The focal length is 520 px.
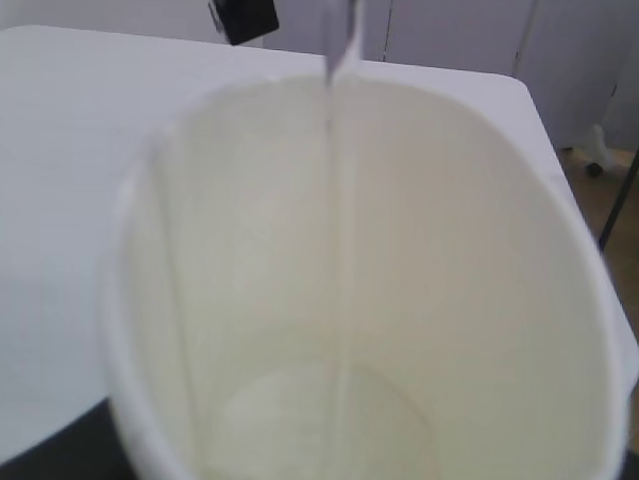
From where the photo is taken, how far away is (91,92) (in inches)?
19.51

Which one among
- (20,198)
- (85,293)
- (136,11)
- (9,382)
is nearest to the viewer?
(9,382)

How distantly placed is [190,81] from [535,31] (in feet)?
4.564

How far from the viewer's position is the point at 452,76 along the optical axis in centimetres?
57.4

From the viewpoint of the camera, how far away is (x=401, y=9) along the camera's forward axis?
1.534 m

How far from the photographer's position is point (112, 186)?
0.368 metres

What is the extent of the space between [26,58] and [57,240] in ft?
1.129

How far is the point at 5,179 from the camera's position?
1.207 ft

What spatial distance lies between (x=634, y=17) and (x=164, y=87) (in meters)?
1.600

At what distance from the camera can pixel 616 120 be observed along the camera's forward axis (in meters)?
1.795

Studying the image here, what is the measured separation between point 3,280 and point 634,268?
5.051 feet

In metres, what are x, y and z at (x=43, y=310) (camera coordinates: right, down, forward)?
(-0.143, 0.036, 0.273)

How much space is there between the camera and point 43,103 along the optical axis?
46.8 cm

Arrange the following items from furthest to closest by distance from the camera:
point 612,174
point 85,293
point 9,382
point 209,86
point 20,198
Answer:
point 612,174, point 209,86, point 20,198, point 85,293, point 9,382

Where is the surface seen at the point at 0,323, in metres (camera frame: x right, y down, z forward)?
(-0.160, 0.041, 0.264)

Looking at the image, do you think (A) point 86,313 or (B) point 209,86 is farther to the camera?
(B) point 209,86

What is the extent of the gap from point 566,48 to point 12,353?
1761 mm

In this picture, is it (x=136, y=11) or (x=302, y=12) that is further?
(x=302, y=12)

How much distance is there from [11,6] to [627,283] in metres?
1.461

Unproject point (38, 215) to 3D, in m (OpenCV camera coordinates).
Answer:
(-0.181, -0.016, 0.336)

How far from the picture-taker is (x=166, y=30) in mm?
828

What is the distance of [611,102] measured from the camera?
5.736ft

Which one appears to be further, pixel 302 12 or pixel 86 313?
pixel 302 12
